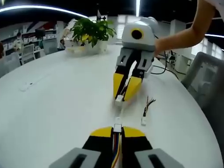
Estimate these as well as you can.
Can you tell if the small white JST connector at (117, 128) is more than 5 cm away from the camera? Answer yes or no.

yes

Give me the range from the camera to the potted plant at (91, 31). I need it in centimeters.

60.1 cm

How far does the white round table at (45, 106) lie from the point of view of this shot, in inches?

6.8 in

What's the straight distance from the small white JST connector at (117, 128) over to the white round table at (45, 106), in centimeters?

17.5 cm

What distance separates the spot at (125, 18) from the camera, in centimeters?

450.9 cm

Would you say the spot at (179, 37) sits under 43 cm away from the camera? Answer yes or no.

yes

